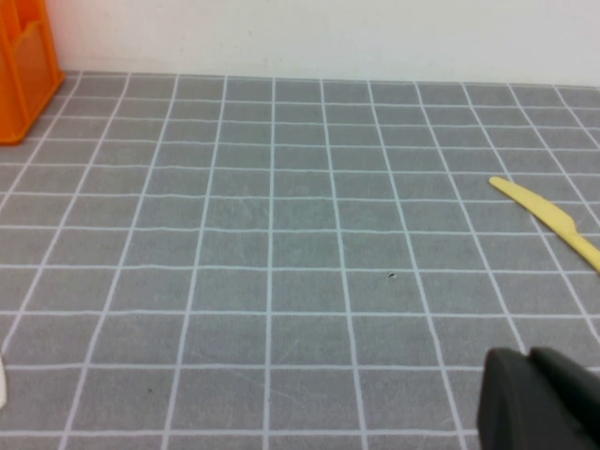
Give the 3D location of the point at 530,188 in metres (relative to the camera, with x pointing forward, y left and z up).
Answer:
(0.447, -0.185, 0.040)

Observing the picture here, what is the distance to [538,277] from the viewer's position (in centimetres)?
37.1

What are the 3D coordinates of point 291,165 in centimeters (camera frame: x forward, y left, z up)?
(46.2, 0.3, 6.1)

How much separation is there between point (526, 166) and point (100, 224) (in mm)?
340

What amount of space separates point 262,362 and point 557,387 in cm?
23.1

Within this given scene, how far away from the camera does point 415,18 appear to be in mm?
545

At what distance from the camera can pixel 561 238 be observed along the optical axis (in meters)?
0.402

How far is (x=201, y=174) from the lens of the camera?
1.469ft

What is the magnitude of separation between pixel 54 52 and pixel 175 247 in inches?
10.73

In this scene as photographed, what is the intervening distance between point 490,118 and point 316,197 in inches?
8.32

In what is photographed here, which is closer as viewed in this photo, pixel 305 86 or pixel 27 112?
pixel 27 112

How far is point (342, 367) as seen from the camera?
1.019ft

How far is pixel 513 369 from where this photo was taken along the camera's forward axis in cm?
9.6

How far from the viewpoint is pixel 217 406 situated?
291 millimetres

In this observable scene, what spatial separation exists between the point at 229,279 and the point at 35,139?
23.9cm

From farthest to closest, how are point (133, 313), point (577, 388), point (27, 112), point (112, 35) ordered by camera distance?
point (112, 35)
point (27, 112)
point (133, 313)
point (577, 388)

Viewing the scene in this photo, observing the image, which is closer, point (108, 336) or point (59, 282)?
point (108, 336)

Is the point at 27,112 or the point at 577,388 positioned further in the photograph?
the point at 27,112

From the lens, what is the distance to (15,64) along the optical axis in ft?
1.470

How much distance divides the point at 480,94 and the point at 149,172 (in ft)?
1.103

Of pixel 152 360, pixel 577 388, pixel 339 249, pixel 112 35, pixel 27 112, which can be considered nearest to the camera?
pixel 577 388

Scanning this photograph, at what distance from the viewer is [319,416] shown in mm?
288

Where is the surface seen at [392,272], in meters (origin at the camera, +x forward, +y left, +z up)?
(0.369, -0.064, -0.021)
